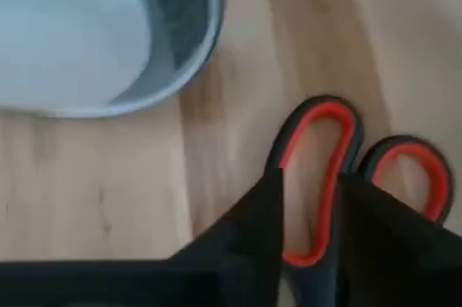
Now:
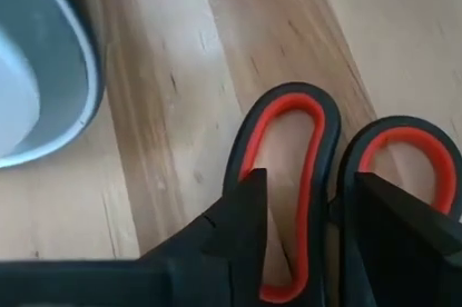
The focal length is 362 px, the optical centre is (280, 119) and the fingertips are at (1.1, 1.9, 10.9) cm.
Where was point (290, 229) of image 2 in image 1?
[314, 210]
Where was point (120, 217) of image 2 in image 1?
[176, 177]
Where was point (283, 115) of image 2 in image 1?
[319, 119]
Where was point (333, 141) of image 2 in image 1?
[356, 147]
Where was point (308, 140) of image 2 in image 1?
[336, 143]
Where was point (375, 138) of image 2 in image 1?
[389, 150]
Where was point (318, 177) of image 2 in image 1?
[342, 172]
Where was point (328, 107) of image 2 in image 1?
[355, 120]
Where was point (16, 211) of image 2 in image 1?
[87, 158]
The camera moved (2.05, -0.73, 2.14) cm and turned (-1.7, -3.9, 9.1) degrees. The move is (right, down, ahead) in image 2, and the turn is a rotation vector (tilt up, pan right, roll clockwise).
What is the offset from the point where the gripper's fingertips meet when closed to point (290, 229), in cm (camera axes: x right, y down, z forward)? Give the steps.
Same point in image 1: (314, 210)
Lens distortion: small
With the camera's turn undone = (314, 210) rotated by (1.7, 3.9, -9.1) degrees = (352, 191)
Shift in x = 352 - 290 = 62 px
Pixels from centre = 352 - 280 = 72 px
Depth = (focal length * move right - pixels from centre * move ahead) / shift = (362 * 2.05 - 72 * 2.14) / 62 = (742.1 - 154.08) / 62 = 588.02 / 62 = 9.5 cm
Right of the camera = (x - centre x) * depth / focal length = (290 - 280) * 9.5 / 362 = 0.3 cm
Down from the camera = (y - centre y) * depth / focal length = (229 - 119) * 9.5 / 362 = 2.9 cm
Offset = (right, down, depth) - fingertips = (0.3, 2.9, 9.5) - (1.1, 1.9, 10.9) = (-0.8, 1.0, -1.4) cm
Between the fingers? yes
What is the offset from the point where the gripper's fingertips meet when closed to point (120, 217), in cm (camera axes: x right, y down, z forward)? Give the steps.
Same point in image 1: (176, 177)
Lens distortion: small
With the camera's turn undone = (176, 177) rotated by (1.7, 3.9, -9.1) degrees = (212, 179)
Shift in x = 212 - 120 = 92 px
Pixels from centre = 212 - 280 = -68 px
Depth = (focal length * move right - pixels from centre * move ahead) / shift = (362 * 2.05 - (-68) * 2.14) / 92 = (742.1 - (-145.52)) / 92 = 887.62 / 92 = 9.6 cm
Right of the camera = (x - centre x) * depth / focal length = (120 - 280) * 9.6 / 362 = -4.2 cm
Down from the camera = (y - centre y) * depth / focal length = (217 - 119) * 9.6 / 362 = 2.6 cm
Offset = (right, down, depth) - fingertips = (-4.2, 2.6, 9.6) - (1.1, 1.9, 10.9) = (-5.3, 0.7, -1.3) cm
Between the fingers? no
